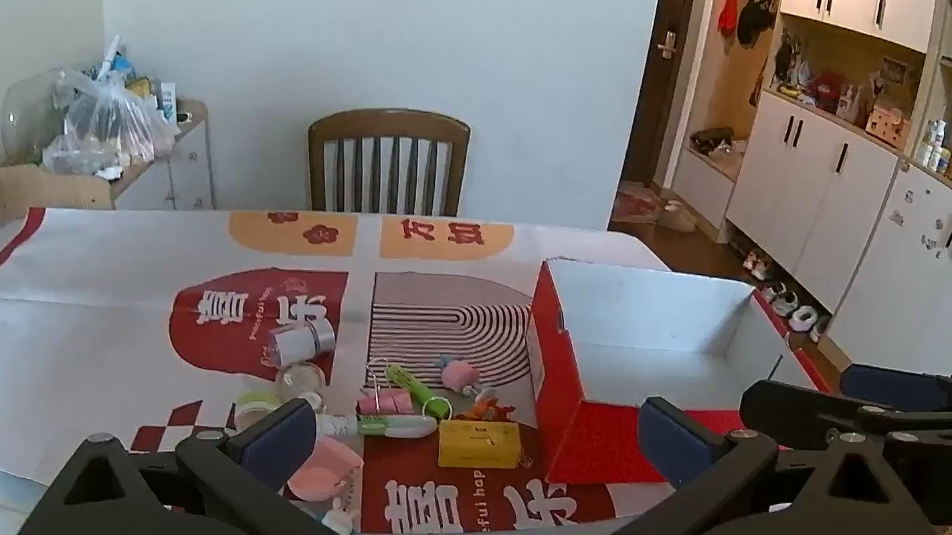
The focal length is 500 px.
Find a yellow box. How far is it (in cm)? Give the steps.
Location: (466, 443)
Opposite edges: (439, 443), (520, 446)
Span in the image = √((520 − 439)² + (446 − 443)²) = 81 px
True span ≈ 7.1 cm
Depth = focal length × true span ÷ span in the image = 500 × 7.1 ÷ 81 = 43.8 cm
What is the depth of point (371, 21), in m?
1.196
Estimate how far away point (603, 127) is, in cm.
147.5
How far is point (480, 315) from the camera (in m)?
0.614
